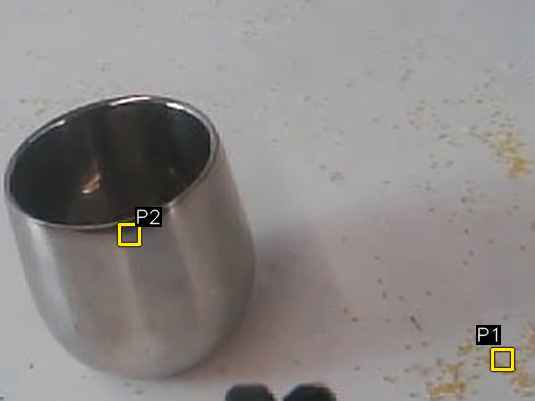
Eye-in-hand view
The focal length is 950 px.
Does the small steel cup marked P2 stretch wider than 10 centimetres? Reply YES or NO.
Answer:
NO
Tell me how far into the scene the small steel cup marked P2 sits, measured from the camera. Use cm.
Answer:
Around 26.9 centimetres.
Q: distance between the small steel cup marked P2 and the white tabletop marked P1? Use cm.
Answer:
Estimated: 12.7 centimetres.
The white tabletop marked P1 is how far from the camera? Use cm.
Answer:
Depth: 30.7 centimetres.
